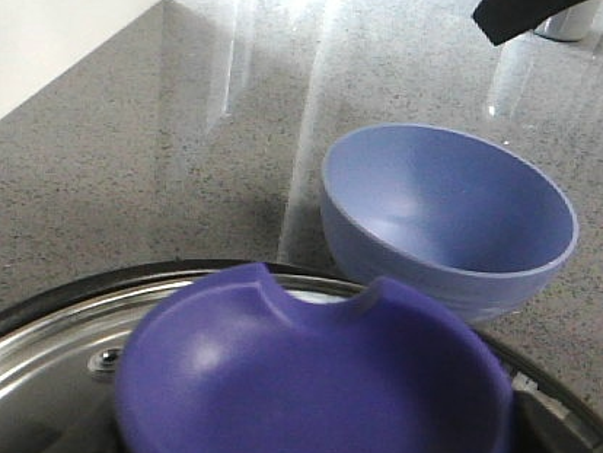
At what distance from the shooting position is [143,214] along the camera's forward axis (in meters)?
0.454

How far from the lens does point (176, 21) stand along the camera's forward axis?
2.280 ft

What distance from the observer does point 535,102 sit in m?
0.698

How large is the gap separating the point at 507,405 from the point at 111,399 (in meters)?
0.058

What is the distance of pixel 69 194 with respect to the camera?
17.94 inches

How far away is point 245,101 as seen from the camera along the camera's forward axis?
597 millimetres

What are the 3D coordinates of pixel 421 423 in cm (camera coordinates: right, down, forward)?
(1.9, 3.2, 11.5)

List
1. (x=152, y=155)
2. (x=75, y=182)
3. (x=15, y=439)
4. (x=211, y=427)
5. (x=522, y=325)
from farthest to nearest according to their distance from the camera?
(x=152, y=155) → (x=75, y=182) → (x=522, y=325) → (x=15, y=439) → (x=211, y=427)

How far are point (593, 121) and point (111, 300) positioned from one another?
0.607m

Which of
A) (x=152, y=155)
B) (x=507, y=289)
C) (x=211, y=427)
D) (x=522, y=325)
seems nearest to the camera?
(x=211, y=427)

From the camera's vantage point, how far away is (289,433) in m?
0.113

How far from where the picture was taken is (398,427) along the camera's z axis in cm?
11.4

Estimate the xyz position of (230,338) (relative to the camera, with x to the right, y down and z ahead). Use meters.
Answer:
(-0.012, 0.019, 0.124)

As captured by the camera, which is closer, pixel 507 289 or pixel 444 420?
pixel 444 420

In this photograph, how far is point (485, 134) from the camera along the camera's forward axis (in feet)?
2.051

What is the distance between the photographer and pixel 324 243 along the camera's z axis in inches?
18.11

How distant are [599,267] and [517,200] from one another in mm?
95

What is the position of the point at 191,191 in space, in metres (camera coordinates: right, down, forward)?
(-0.073, -0.023, 0.483)

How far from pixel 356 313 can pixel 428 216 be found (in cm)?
35.3

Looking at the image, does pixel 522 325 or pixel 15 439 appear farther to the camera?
pixel 522 325

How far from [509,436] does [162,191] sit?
39.8 cm

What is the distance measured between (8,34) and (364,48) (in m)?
0.355

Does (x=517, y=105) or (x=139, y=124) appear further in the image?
(x=517, y=105)
